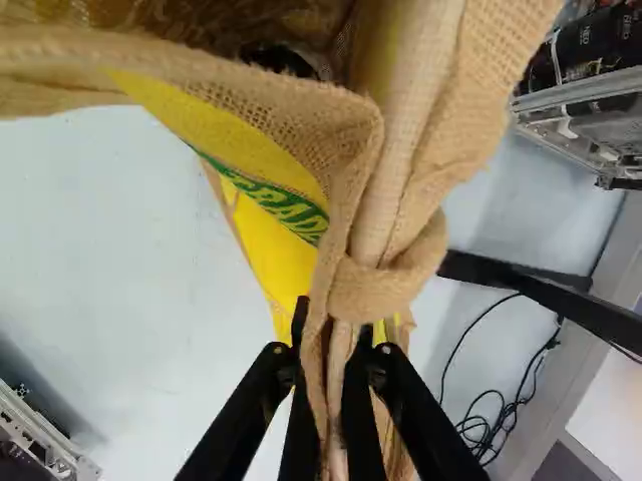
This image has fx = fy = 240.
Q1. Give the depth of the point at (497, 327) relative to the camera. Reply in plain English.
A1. It's roughly 70.2 centimetres from the lens.

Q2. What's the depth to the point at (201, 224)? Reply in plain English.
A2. Its depth is about 41.8 centimetres.

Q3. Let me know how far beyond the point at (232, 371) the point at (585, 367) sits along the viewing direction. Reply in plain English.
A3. Around 19.4 centimetres deeper.

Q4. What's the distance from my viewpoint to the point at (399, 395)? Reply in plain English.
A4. I'd estimate 10.4 centimetres.

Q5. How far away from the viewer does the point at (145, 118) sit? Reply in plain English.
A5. Its depth is about 35.4 centimetres.

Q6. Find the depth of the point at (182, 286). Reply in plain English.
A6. About 44.1 centimetres from the camera.

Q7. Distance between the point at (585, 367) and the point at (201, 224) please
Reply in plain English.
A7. Close to 113.2 centimetres.

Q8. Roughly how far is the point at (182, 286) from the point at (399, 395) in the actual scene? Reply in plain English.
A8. My estimate is 45.4 centimetres.

